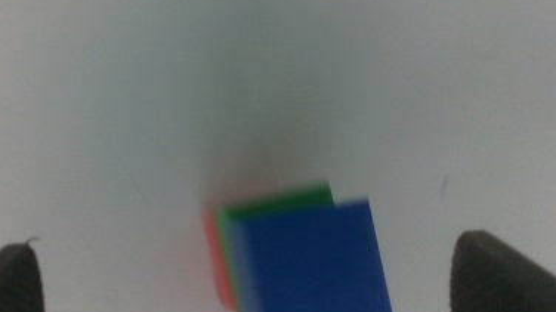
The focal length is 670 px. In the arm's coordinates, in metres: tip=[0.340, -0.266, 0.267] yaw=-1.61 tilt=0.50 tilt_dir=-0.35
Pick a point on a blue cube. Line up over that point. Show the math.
Blue cube: at (311, 278)
Where the gripper would land: (160, 225)
Offset right in the picture ≈ 0.047 m
Offset up in the picture ≈ -0.015 m
Picture right, in the arm's axes = (cos(yaw), sin(yaw)) = (cos(-1.61), sin(-1.61)) = (-0.039, -0.999)
Picture up, in the arm's axes = (-sin(yaw), cos(yaw)) = (0.999, -0.039)
Move = offset right × picture right + offset up × picture up = 0.047 × (-0.039, -0.999) + (-0.015) × (0.999, -0.039) = (-0.017, -0.046) m
Goal = tip + move = (0.340, -0.266) + (-0.017, -0.046) = (0.323, -0.312) m
Distance to move = √((-0.017)² + (-0.046)²) = 0.049 m
Lined up before moving (within 0.02 m)? 0.049 ≥ 0.02, so no
